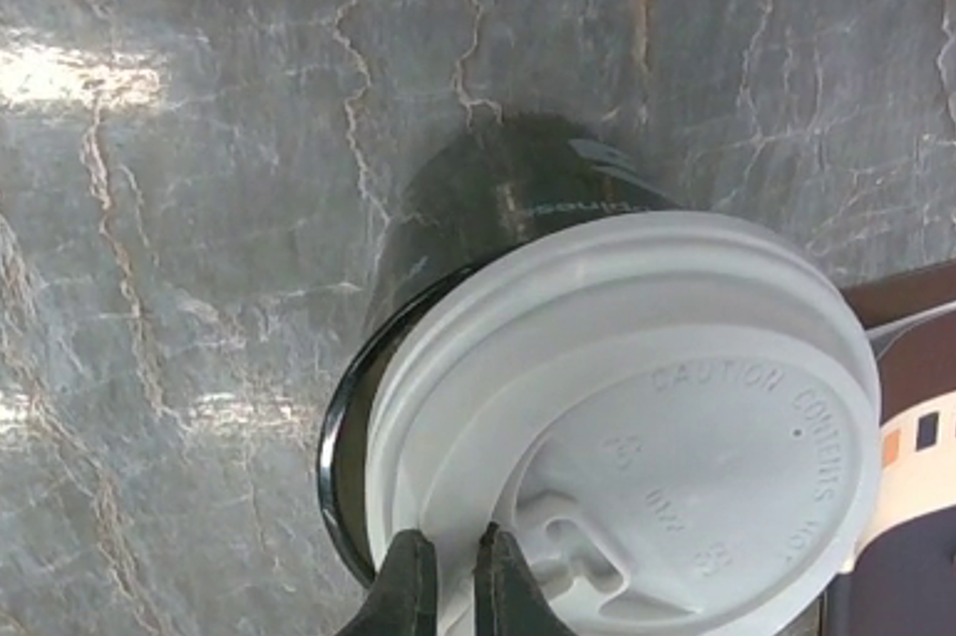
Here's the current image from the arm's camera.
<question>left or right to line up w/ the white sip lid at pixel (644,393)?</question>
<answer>Right</answer>
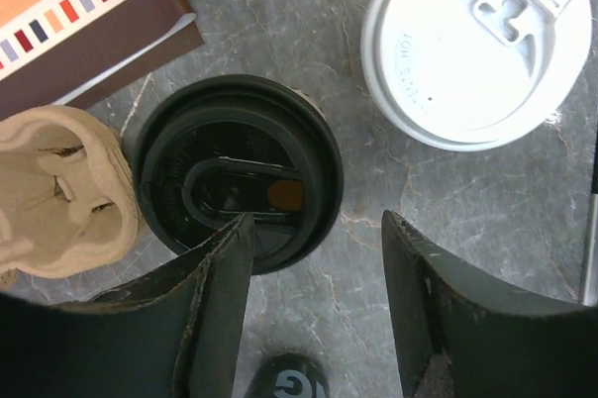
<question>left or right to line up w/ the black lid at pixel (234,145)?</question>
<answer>Left</answer>
